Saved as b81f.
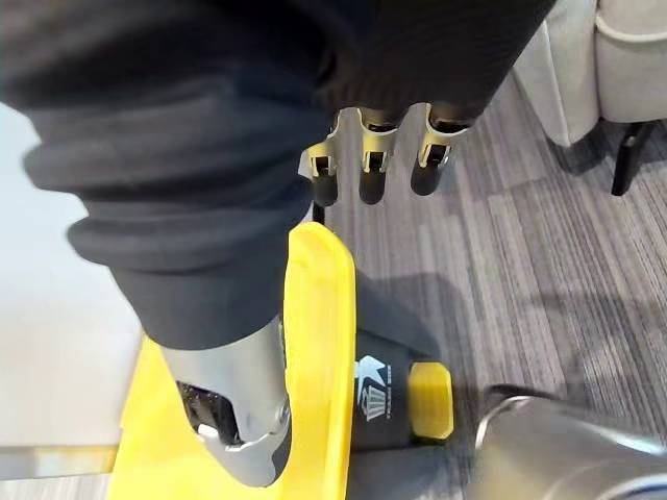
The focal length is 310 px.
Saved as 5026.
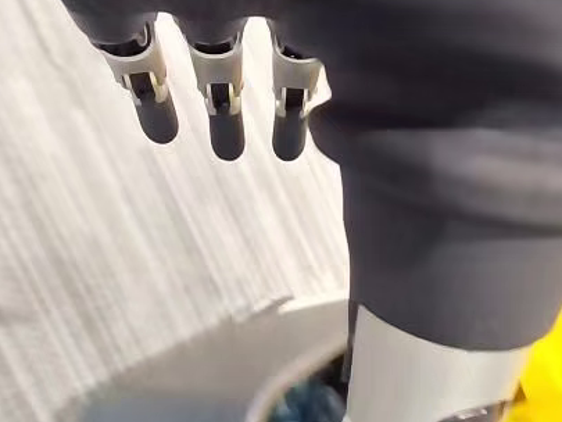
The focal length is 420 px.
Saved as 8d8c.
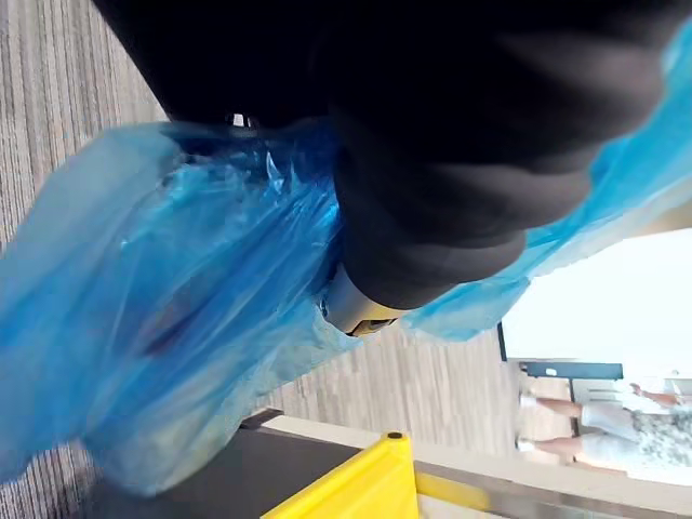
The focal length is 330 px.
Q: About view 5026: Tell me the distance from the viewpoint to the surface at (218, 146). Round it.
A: around 21cm
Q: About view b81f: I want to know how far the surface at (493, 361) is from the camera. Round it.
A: around 56cm
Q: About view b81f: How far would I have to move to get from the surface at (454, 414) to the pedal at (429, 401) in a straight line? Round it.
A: around 7cm
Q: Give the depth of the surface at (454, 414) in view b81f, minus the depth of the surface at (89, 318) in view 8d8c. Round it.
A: 44cm
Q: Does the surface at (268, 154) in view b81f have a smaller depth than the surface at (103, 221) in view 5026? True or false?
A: true
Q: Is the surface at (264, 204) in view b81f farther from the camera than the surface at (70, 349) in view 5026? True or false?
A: false
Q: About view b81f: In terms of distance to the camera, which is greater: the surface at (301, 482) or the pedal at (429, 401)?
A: the pedal at (429, 401)
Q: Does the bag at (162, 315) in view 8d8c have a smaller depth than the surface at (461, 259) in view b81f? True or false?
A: true
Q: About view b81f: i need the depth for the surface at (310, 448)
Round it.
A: around 23cm
